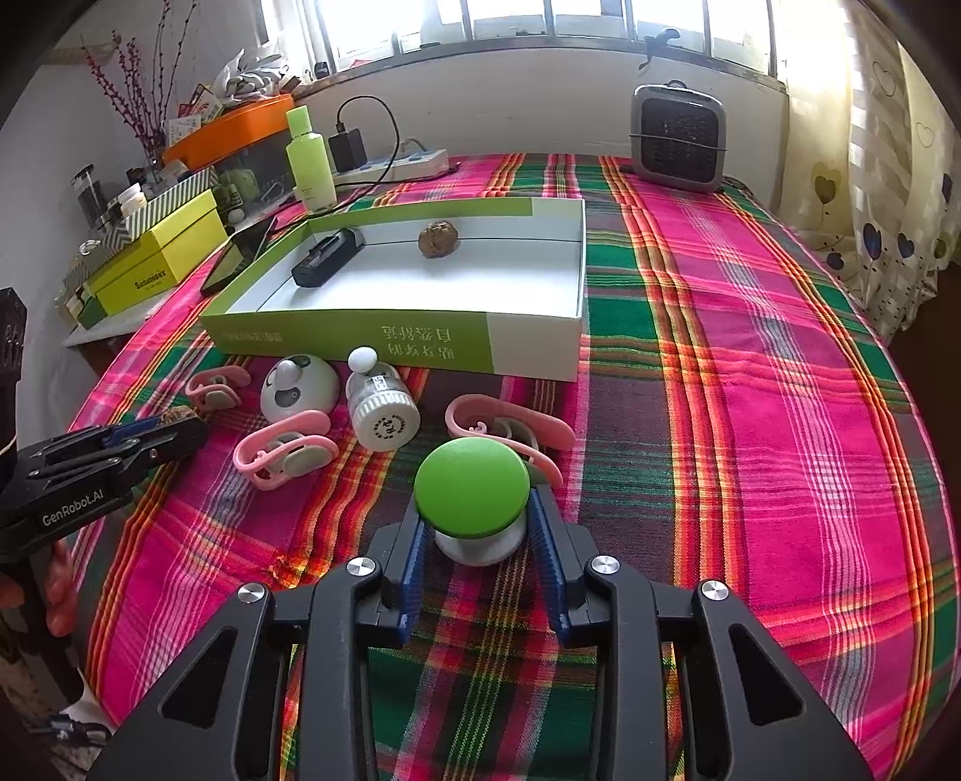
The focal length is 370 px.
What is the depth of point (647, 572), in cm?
10.6
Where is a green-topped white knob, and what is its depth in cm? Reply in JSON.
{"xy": [473, 490], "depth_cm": 10.3}
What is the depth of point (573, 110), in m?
0.473
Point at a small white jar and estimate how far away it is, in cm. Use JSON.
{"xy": [382, 409], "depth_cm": 13.6}
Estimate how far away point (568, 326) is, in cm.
13.9
